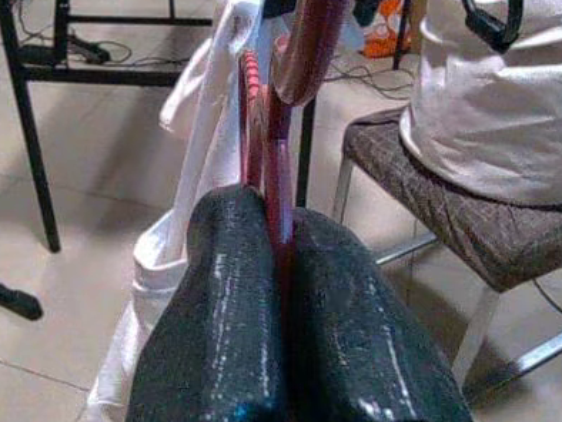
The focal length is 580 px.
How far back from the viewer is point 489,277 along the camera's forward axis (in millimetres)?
911

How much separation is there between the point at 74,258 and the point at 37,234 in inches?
5.35

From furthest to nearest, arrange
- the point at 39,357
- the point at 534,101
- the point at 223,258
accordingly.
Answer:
the point at 39,357
the point at 534,101
the point at 223,258

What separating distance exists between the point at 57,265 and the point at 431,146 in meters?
0.860

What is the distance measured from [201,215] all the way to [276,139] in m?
0.018

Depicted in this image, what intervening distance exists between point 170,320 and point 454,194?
940 millimetres

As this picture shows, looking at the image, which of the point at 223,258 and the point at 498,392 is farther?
the point at 498,392

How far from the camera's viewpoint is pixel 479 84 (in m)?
0.823

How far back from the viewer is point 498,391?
1.168 meters

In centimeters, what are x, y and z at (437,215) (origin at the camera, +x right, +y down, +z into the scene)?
(25.4, 0.7, 98.6)

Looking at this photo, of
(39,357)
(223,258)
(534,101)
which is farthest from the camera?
(39,357)

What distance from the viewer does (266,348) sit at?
0.063 metres

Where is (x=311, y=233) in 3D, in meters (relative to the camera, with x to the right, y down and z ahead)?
(0.004, 0.003, 0.080)

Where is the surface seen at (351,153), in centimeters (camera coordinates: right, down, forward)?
(13.5, -11.4, 114.4)

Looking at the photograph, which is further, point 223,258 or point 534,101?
point 534,101

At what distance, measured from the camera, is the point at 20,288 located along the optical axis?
4.031 ft

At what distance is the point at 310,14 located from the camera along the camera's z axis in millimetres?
70

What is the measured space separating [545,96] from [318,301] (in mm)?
817

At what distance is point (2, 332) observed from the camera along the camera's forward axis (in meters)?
1.137

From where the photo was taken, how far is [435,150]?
924 millimetres

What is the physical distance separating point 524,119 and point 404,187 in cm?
25.9

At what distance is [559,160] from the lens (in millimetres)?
848
